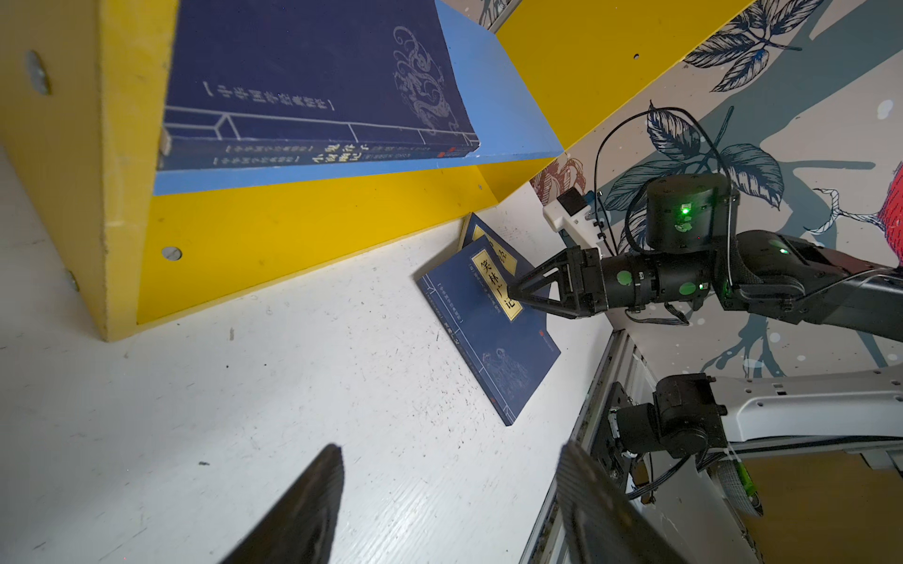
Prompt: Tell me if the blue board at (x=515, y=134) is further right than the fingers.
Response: yes

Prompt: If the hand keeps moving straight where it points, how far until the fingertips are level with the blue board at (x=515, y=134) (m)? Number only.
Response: 0.32

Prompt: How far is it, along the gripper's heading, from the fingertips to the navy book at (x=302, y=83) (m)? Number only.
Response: 0.09

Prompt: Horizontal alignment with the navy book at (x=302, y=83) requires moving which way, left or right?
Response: left

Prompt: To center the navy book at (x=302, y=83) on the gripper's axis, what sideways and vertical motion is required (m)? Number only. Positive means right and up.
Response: -0.06, 0.09

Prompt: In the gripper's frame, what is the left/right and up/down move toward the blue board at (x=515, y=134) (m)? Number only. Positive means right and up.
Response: 0.08, 0.06

